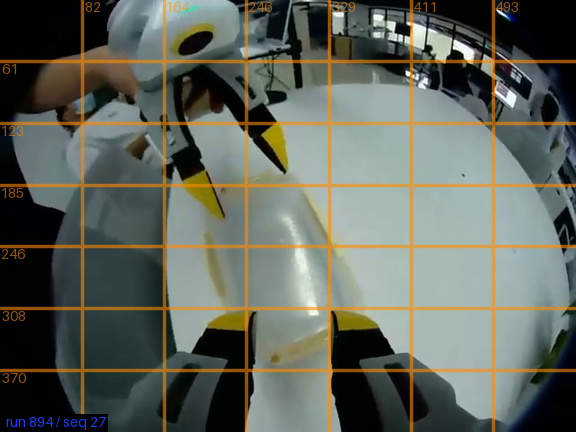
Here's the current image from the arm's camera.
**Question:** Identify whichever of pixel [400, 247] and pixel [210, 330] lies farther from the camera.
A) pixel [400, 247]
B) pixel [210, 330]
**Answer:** A) pixel [400, 247]

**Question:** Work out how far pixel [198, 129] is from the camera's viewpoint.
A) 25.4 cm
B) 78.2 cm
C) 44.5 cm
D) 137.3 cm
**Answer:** C) 44.5 cm

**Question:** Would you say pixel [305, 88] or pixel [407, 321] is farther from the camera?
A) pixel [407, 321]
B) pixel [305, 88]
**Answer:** B) pixel [305, 88]

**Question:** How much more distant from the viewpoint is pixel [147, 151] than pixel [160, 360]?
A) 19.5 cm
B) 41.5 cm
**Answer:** B) 41.5 cm

